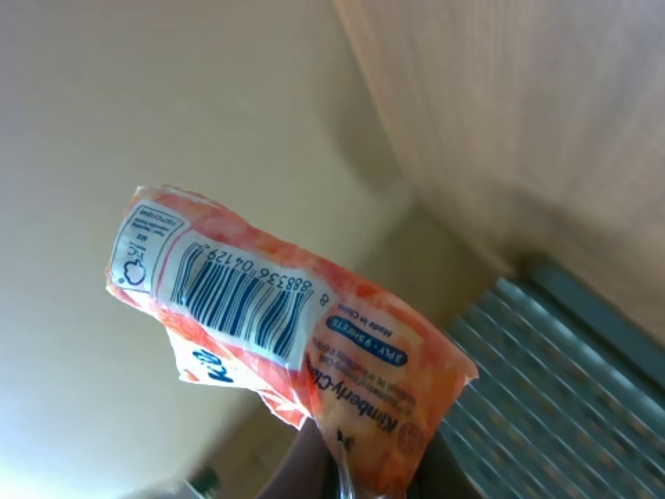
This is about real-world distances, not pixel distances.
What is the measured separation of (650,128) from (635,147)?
0.021 metres

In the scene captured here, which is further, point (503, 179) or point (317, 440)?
point (503, 179)

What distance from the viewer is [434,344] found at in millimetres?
80

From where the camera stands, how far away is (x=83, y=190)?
32.3 cm

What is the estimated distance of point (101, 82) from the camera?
0.920 ft

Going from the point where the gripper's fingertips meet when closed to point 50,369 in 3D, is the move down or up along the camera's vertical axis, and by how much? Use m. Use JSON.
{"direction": "down", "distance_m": 0.075}

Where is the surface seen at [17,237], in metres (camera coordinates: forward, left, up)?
(0.313, 0.206, 0.008)

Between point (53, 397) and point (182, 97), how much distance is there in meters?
0.333

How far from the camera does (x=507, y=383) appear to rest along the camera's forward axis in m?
0.453

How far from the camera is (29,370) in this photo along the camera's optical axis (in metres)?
0.414

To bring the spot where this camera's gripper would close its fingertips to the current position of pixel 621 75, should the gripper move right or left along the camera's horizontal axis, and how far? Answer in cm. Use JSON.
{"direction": "right", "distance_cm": 11.2}

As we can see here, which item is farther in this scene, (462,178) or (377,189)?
(377,189)

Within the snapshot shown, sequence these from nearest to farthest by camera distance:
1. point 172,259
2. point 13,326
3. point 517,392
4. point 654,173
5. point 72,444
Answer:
point 172,259 → point 654,173 → point 13,326 → point 517,392 → point 72,444

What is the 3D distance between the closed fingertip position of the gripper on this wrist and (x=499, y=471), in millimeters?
415

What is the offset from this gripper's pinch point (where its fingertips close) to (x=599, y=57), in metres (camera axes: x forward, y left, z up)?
(0.084, -0.104, 0.115)

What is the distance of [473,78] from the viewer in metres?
0.283

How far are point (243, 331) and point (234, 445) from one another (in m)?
0.968

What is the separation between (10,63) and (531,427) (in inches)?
19.47

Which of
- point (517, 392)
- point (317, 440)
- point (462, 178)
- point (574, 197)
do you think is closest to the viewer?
point (317, 440)

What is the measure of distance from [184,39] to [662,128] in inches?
10.95

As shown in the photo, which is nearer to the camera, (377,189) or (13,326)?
(13,326)

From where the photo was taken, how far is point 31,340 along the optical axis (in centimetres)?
38.8

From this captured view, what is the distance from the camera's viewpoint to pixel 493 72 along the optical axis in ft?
0.840

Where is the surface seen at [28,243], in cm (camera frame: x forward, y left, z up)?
(32.1, 20.5, 0.4)

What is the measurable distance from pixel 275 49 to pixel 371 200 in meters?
0.368

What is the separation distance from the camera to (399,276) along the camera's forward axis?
2.849 feet

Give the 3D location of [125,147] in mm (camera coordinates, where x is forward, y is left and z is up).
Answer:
(324, 143, 71)
